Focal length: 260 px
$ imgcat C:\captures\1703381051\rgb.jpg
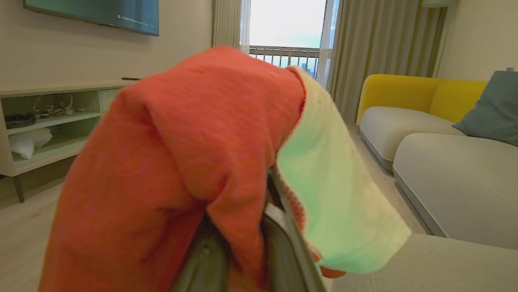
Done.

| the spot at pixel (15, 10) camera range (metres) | 1.20 |
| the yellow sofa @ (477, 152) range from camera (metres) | 1.13 |
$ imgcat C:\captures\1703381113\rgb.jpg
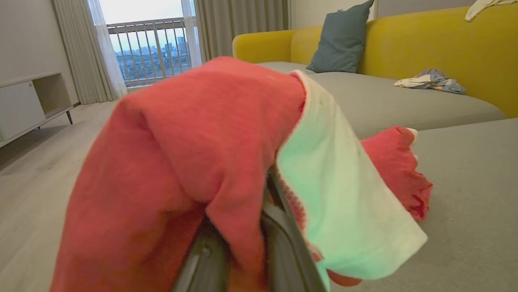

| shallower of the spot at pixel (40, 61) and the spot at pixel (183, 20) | spot at pixel (40, 61) |
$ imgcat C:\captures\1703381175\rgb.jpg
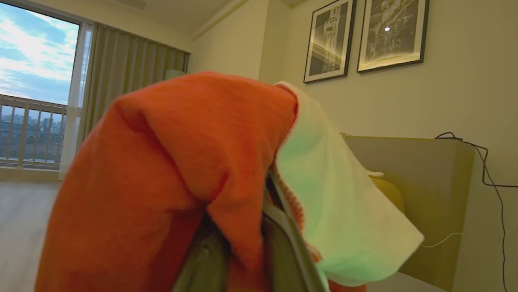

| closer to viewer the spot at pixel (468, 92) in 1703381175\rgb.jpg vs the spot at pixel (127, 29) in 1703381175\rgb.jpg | spot at pixel (468, 92) in 1703381175\rgb.jpg |
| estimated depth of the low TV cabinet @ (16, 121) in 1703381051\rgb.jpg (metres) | 1.09 |
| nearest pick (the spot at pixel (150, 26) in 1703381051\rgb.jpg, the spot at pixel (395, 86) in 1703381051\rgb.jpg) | spot at pixel (150, 26) in 1703381051\rgb.jpg |
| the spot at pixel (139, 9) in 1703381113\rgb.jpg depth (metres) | 3.31 |
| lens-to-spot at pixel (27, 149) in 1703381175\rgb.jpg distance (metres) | 2.95 |
